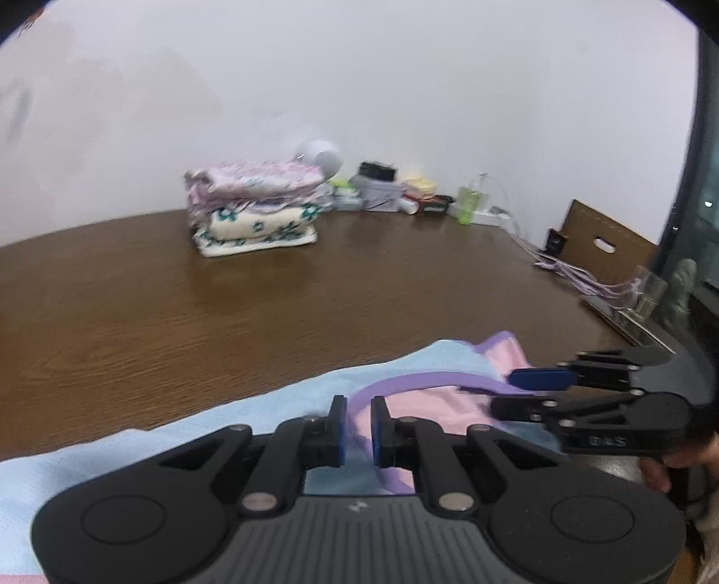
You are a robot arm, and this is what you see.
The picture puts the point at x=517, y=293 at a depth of 0.43 m.
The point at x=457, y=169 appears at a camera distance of 0.87 m.
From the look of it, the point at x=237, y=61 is 0.40 m from the camera.
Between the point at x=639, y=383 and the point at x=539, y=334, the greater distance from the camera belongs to the point at x=539, y=334.
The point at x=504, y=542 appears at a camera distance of 0.05 m.
